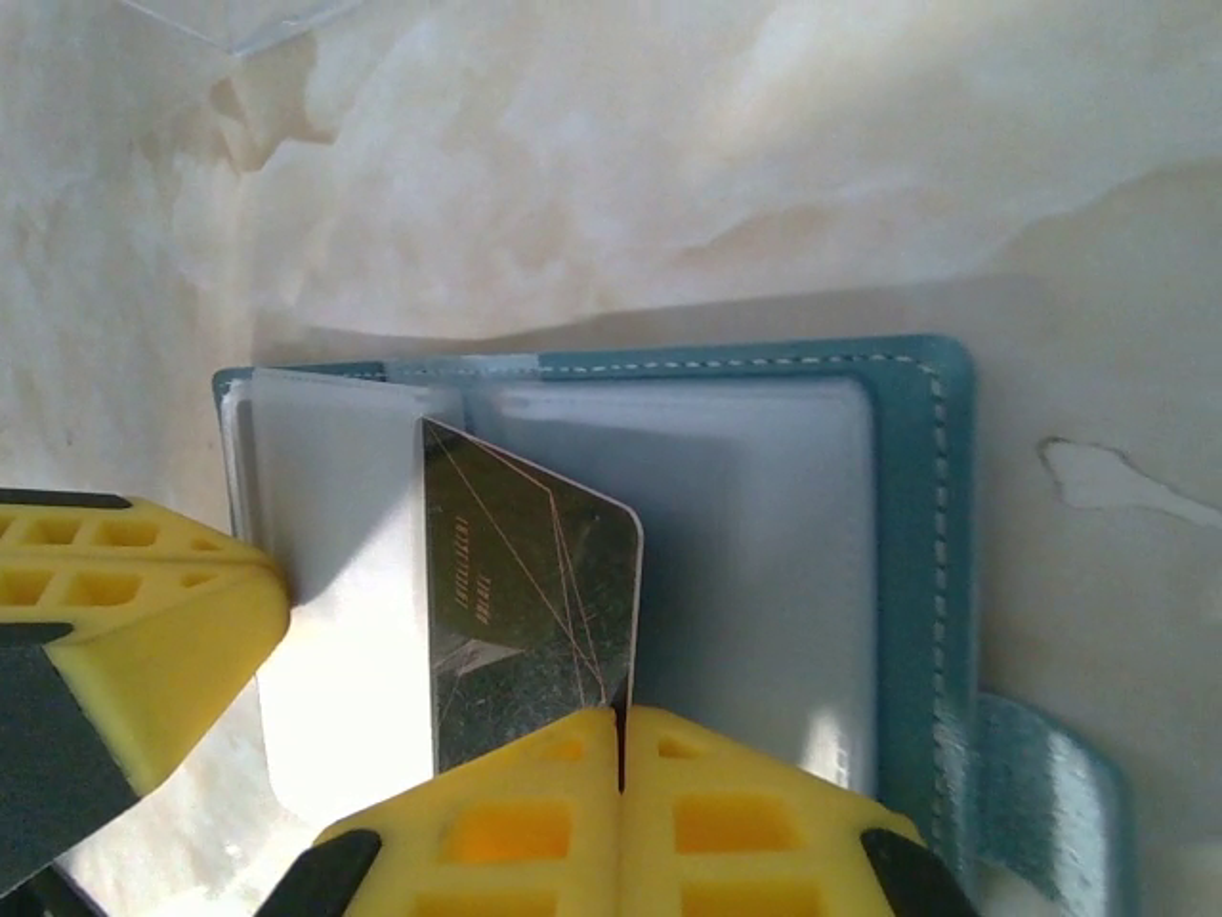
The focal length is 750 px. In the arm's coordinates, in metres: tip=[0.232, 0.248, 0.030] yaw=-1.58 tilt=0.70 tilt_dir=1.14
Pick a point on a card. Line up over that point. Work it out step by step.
Card: pixel (531, 553)
Going straight down, the gripper lands at: (690, 697)
Offset right in the image ≈ -0.022 m
Offset up in the image ≈ 0.020 m
Image right, in the arm's axes = (cos(yaw), sin(yaw)) = (cos(-1.58), sin(-1.58)) = (-0.009, -1.000)
Image up, in the arm's axes = (-sin(yaw), cos(yaw)) = (1.000, -0.009)
Move = offset right · image right + offset up · image up = -0.022 · (-0.009, -1.000) + 0.020 · (1.000, -0.009) = (0.020, 0.022) m
Goal = tip + move = (0.232, 0.248) + (0.020, 0.022) = (0.252, 0.270) m
Distance to move = √(0.020² + 0.022²) = 0.030 m
Lined up before the move (within 0.02 m)? 0.030 ≥ 0.02, so no
